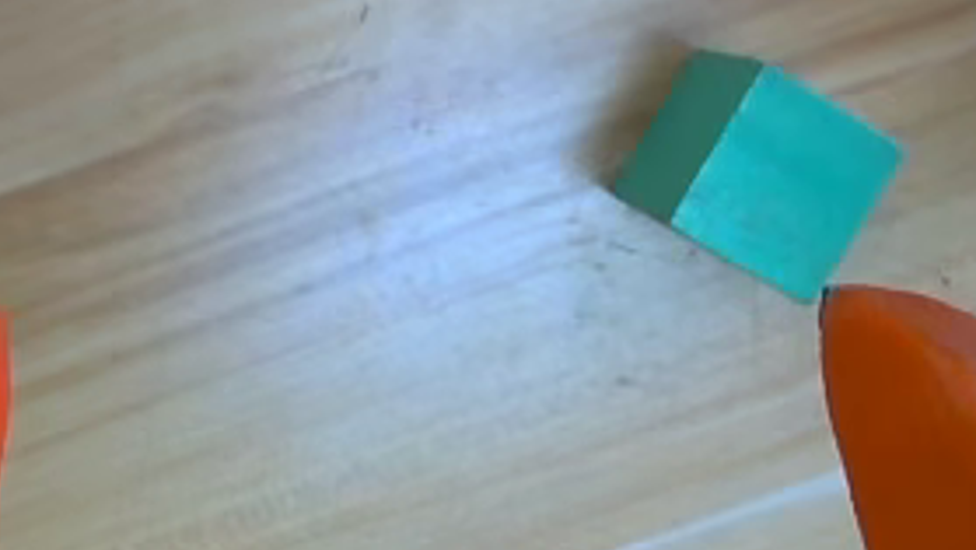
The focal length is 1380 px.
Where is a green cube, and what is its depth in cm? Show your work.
Location: (750, 159)
Endpoints: (662, 111), (857, 227)
Apparent span = √((857 - 662)² + (227 - 111)²) = 227 px
Physical span ≈ 5.1 cm
Distance from the camera = focal length · physical span / apparent span = 1380 · 5.1 / 227 = 31.0 cm
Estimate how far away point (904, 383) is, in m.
0.117
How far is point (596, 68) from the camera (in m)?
0.329
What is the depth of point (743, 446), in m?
0.356
